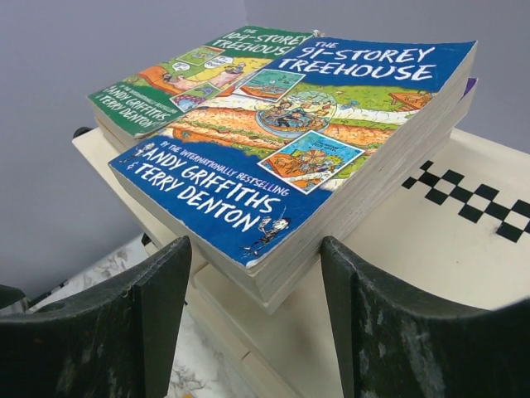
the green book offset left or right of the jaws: Left: 10.8 centimeters.
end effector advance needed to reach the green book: 15.4 centimeters.
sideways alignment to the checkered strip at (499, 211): Right: 16.4 centimeters.
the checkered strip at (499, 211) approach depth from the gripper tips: 5.3 centimeters.
